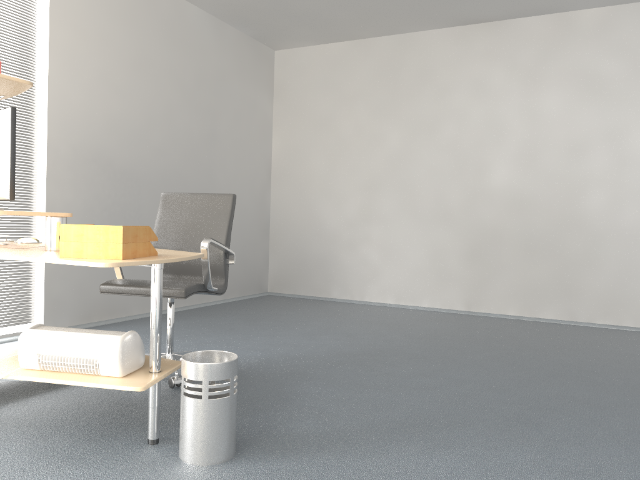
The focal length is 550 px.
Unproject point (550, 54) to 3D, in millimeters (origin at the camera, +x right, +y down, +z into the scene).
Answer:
(2236, -1799, 5381)

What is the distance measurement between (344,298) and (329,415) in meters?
3.86

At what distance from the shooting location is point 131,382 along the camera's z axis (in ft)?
6.60

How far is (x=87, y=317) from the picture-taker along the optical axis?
4439mm

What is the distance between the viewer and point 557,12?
534 centimetres

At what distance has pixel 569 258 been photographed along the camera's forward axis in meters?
5.32

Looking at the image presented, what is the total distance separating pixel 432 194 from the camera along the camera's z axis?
5.91m

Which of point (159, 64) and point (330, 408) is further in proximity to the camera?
point (159, 64)

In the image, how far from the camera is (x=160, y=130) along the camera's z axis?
5.09 m

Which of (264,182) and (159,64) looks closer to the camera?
(159,64)

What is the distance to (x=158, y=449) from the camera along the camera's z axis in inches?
82.9

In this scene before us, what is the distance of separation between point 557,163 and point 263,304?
10.8 ft

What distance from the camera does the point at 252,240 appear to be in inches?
256

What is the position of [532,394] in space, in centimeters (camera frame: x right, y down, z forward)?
(114, 83, 297)

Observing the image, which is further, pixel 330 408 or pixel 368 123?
pixel 368 123

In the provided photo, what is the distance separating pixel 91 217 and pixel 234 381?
292 cm

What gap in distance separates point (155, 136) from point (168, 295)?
2.66 metres

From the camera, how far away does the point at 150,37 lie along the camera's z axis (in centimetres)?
493

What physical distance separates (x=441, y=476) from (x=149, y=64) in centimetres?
429

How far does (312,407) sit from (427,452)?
0.67 m

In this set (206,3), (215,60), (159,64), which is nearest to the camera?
(159,64)

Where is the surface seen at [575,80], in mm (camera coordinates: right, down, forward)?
(2439, -1516, 5282)

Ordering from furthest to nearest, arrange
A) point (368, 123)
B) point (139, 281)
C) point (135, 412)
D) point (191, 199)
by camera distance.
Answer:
point (368, 123) > point (191, 199) > point (139, 281) > point (135, 412)
